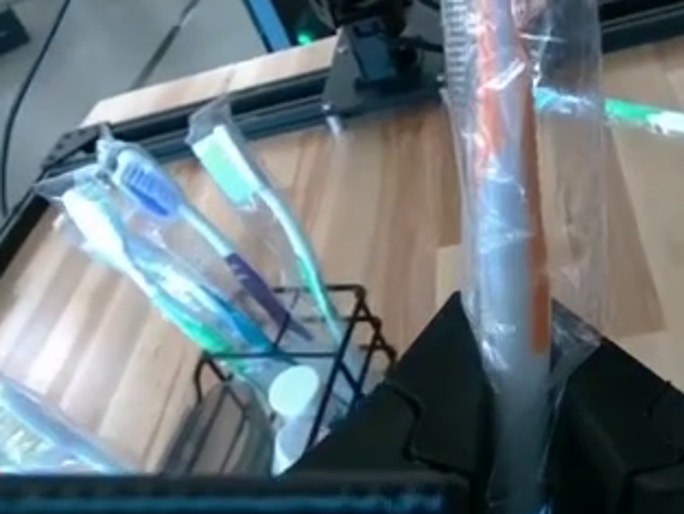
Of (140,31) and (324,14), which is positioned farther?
(140,31)

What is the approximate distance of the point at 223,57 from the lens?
3.06m

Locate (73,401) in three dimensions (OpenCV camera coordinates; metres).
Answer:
(-0.180, 0.097, 0.512)

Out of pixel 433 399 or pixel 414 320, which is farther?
pixel 414 320

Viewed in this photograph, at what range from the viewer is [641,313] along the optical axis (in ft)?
1.23

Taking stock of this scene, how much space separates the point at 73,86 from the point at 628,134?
343.2 cm

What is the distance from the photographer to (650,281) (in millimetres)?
389

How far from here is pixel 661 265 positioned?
0.39 metres

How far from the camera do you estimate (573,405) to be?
70 mm

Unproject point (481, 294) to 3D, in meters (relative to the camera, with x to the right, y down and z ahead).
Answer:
(0.016, 0.004, 0.081)

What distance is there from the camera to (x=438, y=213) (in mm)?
505

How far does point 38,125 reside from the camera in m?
3.27

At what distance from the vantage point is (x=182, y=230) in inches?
12.48

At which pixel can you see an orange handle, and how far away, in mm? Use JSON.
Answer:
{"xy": [505, 145], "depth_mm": 78}

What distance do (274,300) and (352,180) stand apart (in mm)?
254

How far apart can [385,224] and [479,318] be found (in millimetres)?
439

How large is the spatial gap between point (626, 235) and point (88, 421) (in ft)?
1.20

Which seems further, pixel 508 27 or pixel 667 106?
pixel 667 106

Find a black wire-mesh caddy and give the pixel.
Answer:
[289, 353]
